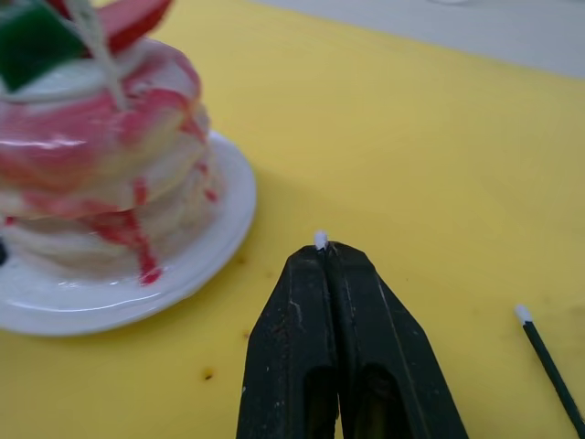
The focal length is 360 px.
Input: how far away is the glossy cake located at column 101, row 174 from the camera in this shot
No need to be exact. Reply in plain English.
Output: The range from the camera to the glossy cake located at column 101, row 174 is 0.10m.
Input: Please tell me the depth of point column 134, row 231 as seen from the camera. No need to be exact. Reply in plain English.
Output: Point column 134, row 231 is at a depth of 0.12m.
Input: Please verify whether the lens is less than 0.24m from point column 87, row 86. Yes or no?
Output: Yes
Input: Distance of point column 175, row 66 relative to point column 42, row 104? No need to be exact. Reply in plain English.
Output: Taking depth into account, point column 42, row 104 and point column 175, row 66 are 0.04m apart.
